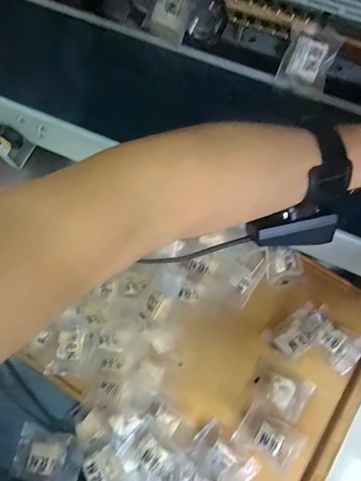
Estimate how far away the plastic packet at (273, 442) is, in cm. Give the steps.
Edge pixels: (243, 417), (297, 457)
True size ≈ 8.0 cm
Size in pixels = √((297 - 243)² + (457 - 417)²) = 67 px
Focal length ≈ 320 px
Depth = focal length · true size / size in pixels = 320 · 8.0 / 67 = 38.2 cm
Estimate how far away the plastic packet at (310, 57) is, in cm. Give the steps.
Edge pixels: (326, 25), (303, 86)
True size ≈ 6.7 cm
Size in pixels = √((326 - 303)² + (86 - 25)²) = 65 px
Depth = focal length · true size / size in pixels = 320 · 6.7 / 65 = 33.0 cm
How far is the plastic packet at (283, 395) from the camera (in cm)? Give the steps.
Edge pixels: (252, 378), (306, 406)
True size ≈ 7.4 cm
Size in pixels = √((306 - 252)² + (406 - 378)²) = 61 px
Depth = focal length · true size / size in pixels = 320 · 7.4 / 61 = 38.8 cm
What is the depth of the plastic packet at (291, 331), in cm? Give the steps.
Edge pixels: (270, 347), (326, 307)
True size ≈ 8.7 cm
Size in pixels = √((326 - 270)² + (347 - 307)²) = 69 px
Depth = focal length · true size / size in pixels = 320 · 8.7 / 69 = 40.3 cm
